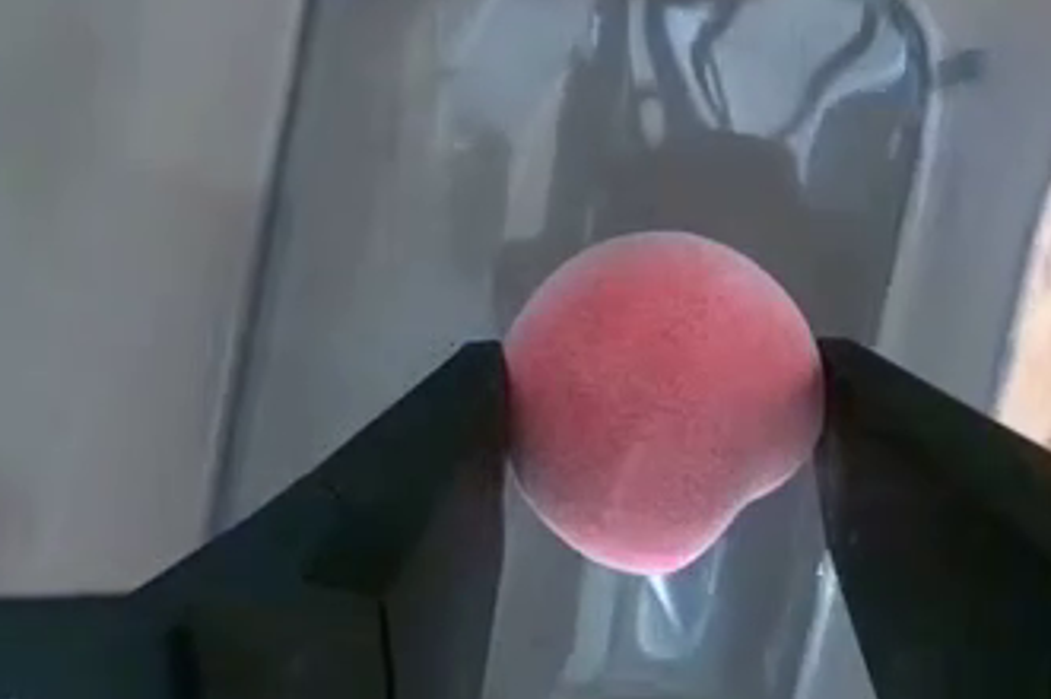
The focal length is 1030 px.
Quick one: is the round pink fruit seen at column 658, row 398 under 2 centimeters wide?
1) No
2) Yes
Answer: 1)
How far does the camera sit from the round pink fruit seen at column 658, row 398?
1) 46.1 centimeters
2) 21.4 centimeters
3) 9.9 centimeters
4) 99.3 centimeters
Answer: 3)
